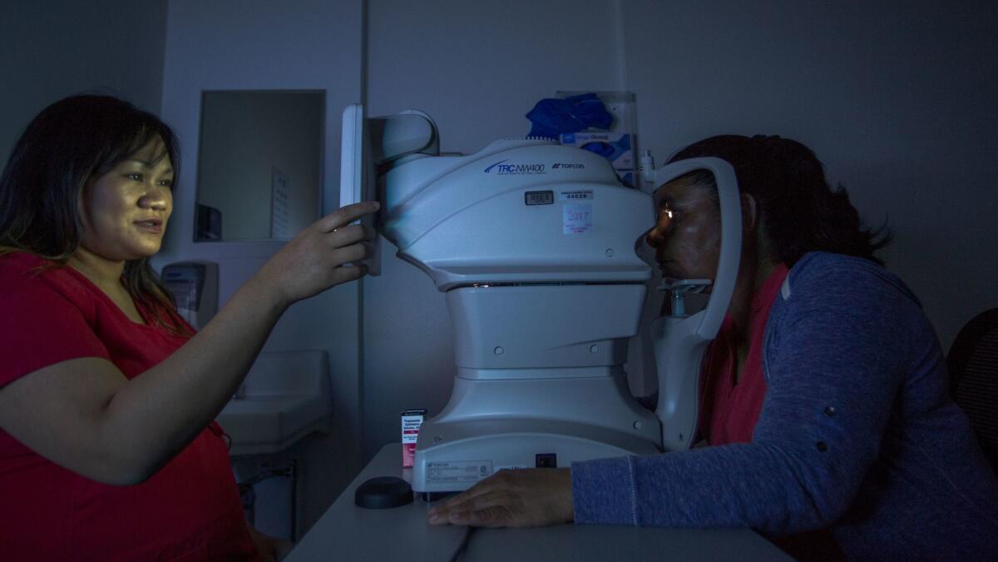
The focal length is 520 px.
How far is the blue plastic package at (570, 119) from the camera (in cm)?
175.9
